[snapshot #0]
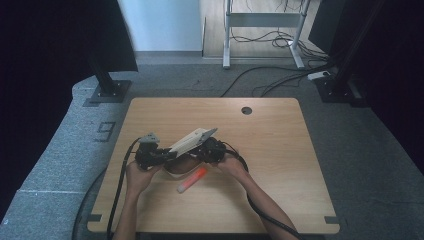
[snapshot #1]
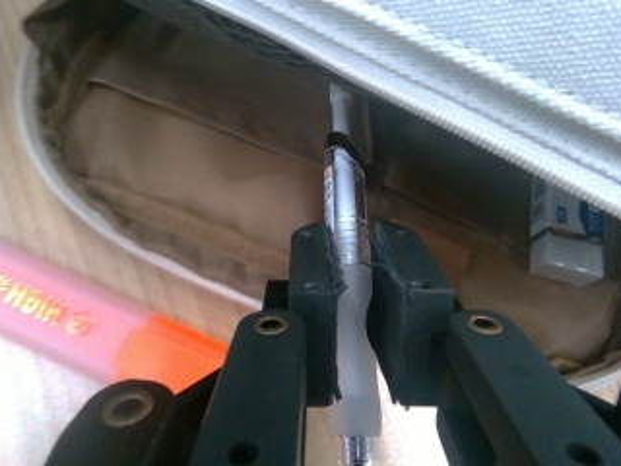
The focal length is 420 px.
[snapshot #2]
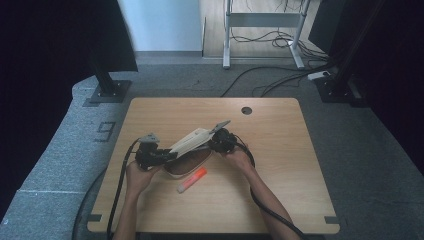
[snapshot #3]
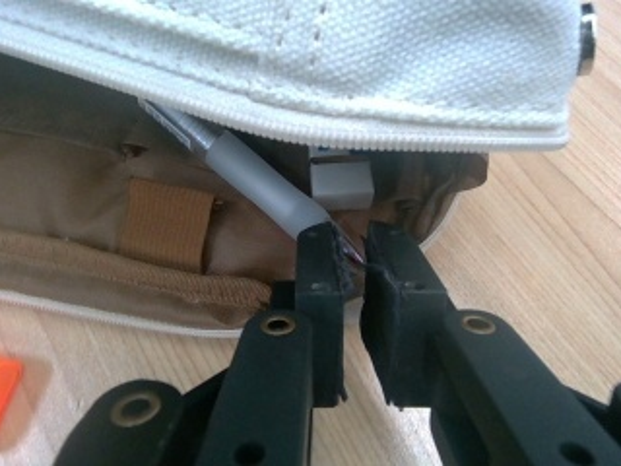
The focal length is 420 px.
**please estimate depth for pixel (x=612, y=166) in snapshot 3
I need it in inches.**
Around 5.5 inches.

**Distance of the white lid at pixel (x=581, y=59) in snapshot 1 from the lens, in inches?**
It's 2.5 inches away.

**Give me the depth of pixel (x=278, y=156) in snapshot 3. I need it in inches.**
4.6 inches from the camera.

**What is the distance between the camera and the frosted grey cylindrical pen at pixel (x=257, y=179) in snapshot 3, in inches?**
About 4.1 inches.

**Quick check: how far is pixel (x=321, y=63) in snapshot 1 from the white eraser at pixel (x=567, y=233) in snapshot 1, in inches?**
It comes to 3.7 inches.

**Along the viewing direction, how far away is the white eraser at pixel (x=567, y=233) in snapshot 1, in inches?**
Looks like 4.9 inches.

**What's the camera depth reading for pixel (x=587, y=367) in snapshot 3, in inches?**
About 4.6 inches.

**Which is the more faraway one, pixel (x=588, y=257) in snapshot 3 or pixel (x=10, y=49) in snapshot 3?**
Pixel (x=588, y=257) in snapshot 3 is deeper.

